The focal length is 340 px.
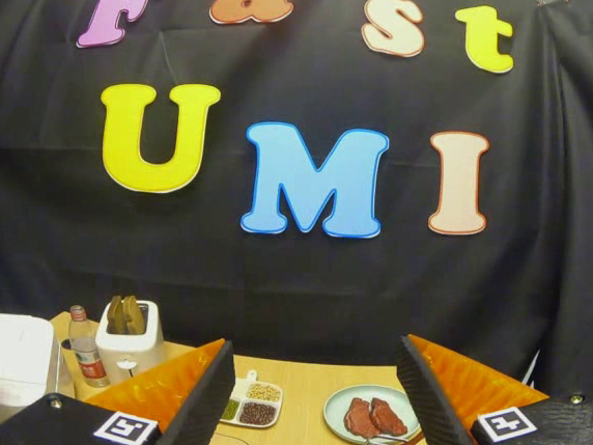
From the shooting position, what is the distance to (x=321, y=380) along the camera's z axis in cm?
67.3

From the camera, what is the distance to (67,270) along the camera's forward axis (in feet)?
2.60

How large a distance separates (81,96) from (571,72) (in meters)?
1.45

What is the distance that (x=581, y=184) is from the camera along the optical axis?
25.18 inches

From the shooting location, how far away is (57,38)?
697 mm

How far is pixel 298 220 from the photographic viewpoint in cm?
77.8

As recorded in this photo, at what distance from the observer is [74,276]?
2.604ft

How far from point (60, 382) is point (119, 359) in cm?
13.2

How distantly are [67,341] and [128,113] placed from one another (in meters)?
0.69

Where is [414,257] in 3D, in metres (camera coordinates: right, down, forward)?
(0.290, 0.102, 0.786)

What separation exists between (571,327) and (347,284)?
61.4 centimetres

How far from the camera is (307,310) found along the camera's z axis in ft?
2.65

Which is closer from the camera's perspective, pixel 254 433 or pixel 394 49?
pixel 254 433

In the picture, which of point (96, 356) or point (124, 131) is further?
point (124, 131)

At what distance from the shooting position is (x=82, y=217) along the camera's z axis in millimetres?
772

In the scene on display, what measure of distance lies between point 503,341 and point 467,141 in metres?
0.64

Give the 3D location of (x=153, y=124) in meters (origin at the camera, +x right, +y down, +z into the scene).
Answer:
(-0.358, -0.269, 0.744)

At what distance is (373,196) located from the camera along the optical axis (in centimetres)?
76.9

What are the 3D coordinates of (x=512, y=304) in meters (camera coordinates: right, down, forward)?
(0.593, 0.268, 0.759)

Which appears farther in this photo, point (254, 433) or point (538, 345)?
point (538, 345)

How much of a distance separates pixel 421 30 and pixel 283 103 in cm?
45.2
